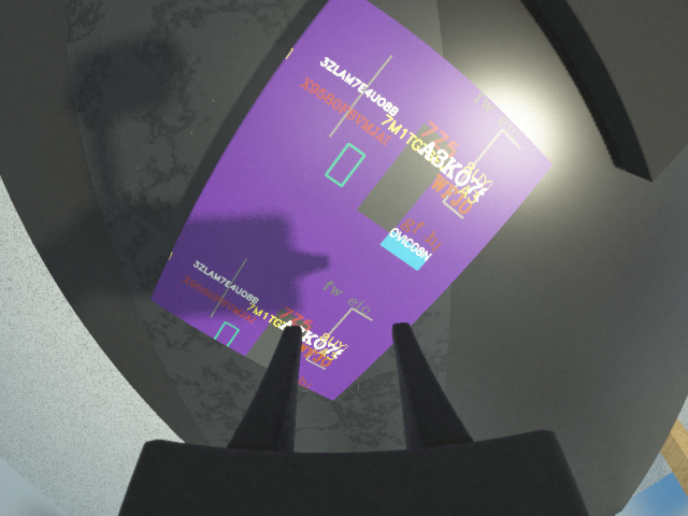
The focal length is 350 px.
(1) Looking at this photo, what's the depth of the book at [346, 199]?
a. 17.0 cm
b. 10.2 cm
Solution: a
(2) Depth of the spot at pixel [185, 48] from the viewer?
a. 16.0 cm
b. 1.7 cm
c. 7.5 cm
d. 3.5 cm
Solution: a
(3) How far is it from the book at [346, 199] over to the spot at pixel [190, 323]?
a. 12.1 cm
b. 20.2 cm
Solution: a
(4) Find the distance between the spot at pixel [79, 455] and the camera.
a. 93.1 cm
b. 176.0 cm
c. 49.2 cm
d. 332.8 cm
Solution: b
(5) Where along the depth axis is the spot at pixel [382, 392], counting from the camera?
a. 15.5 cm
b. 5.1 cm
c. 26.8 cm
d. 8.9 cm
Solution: c
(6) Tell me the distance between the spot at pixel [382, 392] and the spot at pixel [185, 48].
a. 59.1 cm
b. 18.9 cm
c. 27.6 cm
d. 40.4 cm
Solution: c
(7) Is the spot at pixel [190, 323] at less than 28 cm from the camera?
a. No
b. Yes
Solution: b
